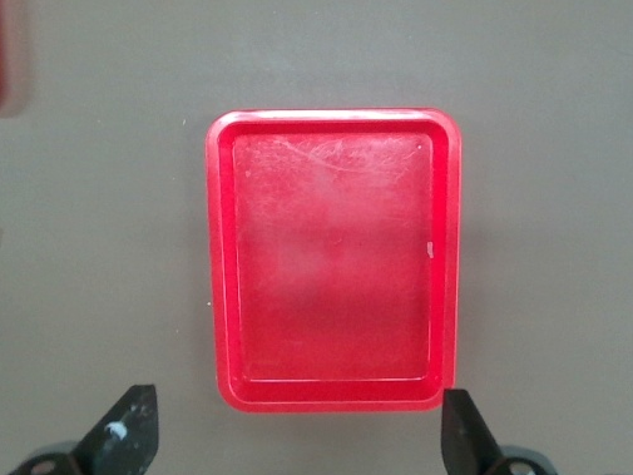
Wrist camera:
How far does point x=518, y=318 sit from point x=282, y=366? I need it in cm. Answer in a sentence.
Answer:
I get 28.1 cm.
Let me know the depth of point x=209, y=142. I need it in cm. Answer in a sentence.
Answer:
The depth is 50.7 cm.
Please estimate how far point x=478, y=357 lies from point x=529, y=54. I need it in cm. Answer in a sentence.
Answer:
My estimate is 34.6 cm.
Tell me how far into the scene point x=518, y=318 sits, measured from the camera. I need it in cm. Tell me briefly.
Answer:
55.7 cm or so.
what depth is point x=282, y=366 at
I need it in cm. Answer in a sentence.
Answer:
It's roughly 57.7 cm from the lens.
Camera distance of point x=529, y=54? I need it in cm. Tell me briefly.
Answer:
Looks like 50.3 cm.
